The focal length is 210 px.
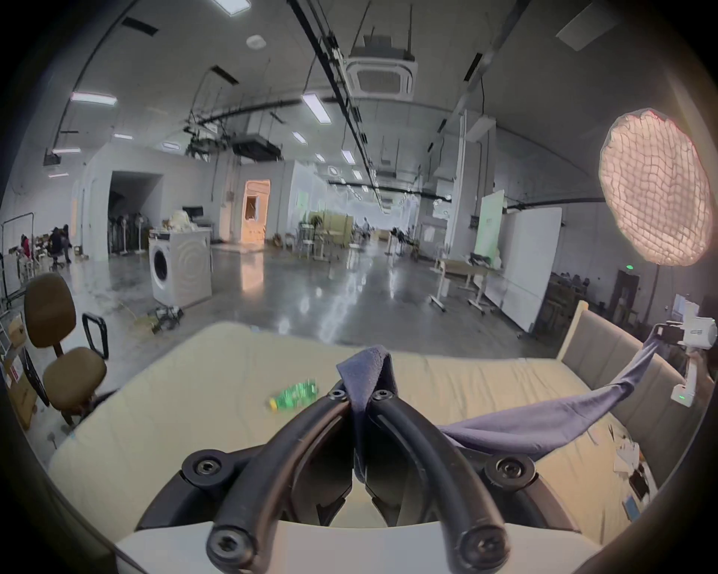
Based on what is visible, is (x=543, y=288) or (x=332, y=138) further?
(x=332, y=138)

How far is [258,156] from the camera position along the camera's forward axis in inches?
225.84

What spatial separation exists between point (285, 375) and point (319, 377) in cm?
12.5

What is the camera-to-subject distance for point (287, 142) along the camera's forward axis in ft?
19.65

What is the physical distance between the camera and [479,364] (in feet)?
2.88

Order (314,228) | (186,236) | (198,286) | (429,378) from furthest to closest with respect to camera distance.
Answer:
(314,228) > (198,286) > (186,236) > (429,378)

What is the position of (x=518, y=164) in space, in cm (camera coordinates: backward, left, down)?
(-539.3, -573.3, -444.7)

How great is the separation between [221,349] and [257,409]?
0.37 meters

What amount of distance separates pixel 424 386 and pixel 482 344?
1802 mm

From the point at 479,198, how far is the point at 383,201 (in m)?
3.31

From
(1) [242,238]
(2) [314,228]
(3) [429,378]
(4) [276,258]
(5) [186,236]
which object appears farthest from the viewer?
(1) [242,238]

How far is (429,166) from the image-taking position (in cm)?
708.8

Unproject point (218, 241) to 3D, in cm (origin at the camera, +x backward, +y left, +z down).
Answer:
(-620.4, 482.7, -159.6)

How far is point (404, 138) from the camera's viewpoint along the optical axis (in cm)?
656.4

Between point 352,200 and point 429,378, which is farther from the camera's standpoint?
point 352,200

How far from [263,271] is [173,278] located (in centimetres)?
222.5

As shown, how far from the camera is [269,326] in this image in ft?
6.41

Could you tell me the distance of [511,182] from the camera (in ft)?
19.30

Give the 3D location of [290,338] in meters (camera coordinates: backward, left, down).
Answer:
(-0.947, 0.322, 0.235)

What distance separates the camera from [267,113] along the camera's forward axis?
16.845 feet

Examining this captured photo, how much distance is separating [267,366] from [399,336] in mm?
1603

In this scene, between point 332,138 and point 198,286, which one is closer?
point 198,286

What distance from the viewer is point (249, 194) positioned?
6.43m
